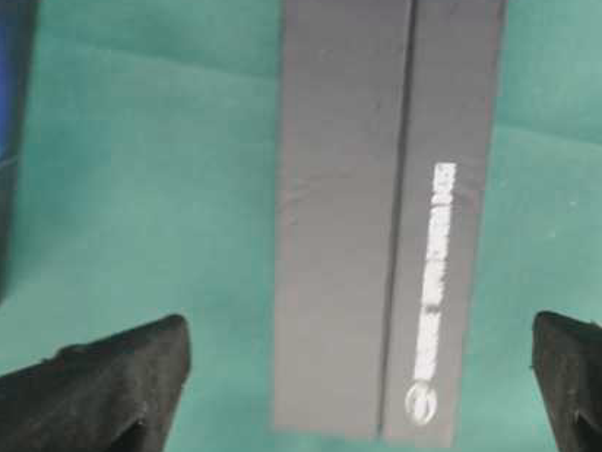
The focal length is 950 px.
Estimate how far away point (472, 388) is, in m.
0.36
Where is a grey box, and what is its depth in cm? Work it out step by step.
Location: (392, 182)
Edge pixels: (276, 185), (482, 190)
Size in pixels = sqrt((482 - 276)**2 + (190 - 185)**2) = 206 px
True size ~ 5.1 cm
Distance = focal length * true size / size in pixels = 950 * 5.1 / 206 = 23.5 cm
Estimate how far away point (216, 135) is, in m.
0.33
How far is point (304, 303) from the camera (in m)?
0.25
